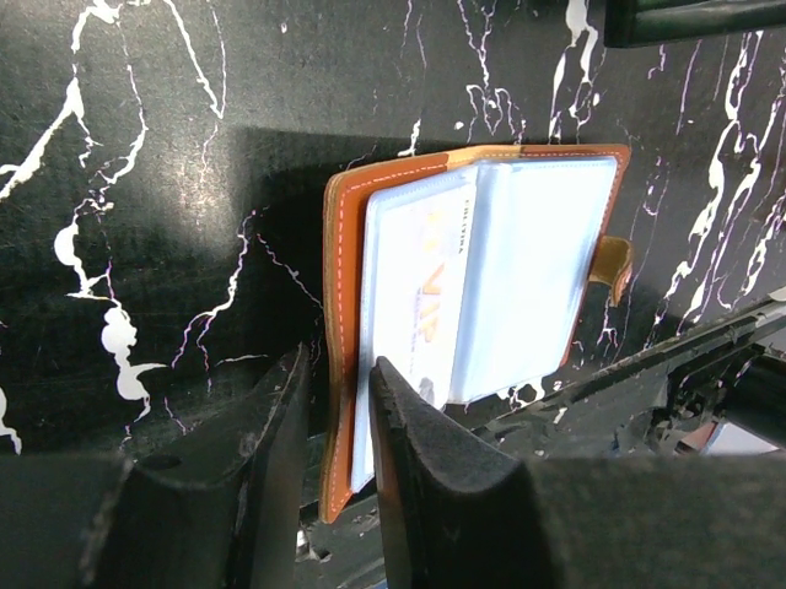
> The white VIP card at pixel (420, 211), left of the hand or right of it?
Right
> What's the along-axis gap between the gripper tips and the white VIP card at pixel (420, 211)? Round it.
About 3 cm
